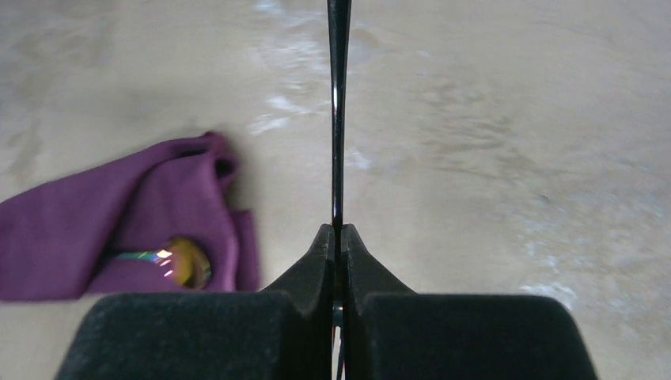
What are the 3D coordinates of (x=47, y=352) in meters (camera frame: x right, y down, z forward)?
(-0.305, 0.163, 0.353)

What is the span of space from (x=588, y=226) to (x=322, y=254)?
0.195 meters

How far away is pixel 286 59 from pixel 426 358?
0.254m

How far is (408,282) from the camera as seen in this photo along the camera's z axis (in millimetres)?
248

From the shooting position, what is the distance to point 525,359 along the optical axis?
30mm

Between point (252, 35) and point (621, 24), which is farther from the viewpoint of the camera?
point (252, 35)

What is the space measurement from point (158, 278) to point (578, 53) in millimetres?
353

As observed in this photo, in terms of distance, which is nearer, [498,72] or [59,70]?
[498,72]

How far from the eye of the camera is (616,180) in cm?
20.7

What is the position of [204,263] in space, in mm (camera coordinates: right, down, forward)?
(-105, 51, 262)

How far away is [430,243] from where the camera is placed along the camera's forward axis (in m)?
0.241

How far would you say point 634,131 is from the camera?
0.202 m

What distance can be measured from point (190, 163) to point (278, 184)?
0.212ft

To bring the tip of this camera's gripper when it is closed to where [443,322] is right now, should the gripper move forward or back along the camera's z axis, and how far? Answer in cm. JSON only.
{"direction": "back", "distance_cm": 11.8}

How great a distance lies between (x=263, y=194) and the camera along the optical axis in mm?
269

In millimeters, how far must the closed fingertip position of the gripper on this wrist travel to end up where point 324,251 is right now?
42

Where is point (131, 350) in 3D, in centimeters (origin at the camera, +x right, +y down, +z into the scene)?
(-1.9, 1.4, 3.1)

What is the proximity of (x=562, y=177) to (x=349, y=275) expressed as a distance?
7.46 inches

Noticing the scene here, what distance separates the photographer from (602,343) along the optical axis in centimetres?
22.0

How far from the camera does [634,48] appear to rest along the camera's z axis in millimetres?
198

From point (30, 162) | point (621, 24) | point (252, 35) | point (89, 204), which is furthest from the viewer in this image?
point (30, 162)

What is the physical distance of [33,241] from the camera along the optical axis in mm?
312

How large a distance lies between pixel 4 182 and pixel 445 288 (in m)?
0.430

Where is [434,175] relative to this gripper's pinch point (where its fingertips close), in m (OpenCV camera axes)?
(0.065, -0.029, 0.085)

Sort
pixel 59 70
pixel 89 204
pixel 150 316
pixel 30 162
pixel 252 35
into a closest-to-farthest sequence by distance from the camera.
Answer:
1. pixel 150 316
2. pixel 252 35
3. pixel 89 204
4. pixel 59 70
5. pixel 30 162

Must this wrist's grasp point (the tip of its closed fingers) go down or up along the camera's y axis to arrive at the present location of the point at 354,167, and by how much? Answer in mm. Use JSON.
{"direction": "up", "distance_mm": 36}

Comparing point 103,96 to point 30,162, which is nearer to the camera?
point 103,96
